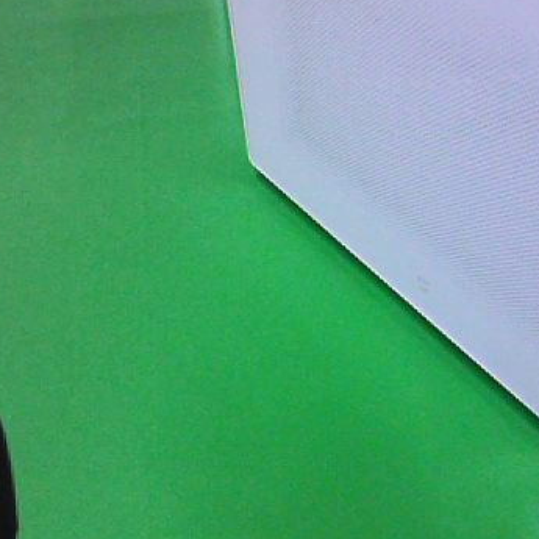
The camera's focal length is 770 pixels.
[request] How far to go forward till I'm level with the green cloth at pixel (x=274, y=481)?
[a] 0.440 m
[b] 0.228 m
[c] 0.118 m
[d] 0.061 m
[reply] b
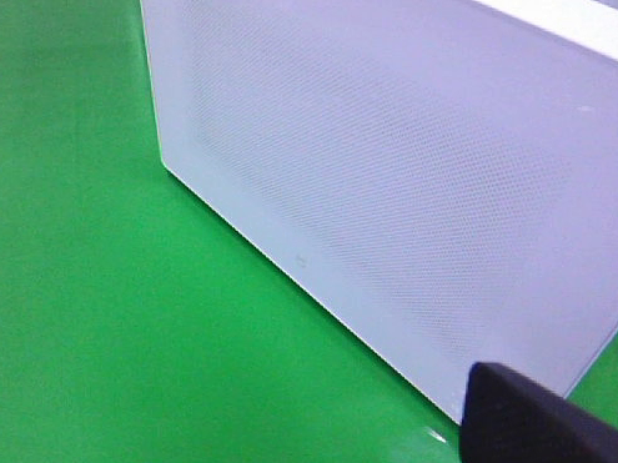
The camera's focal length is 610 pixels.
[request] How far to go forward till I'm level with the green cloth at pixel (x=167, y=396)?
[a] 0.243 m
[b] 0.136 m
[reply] a
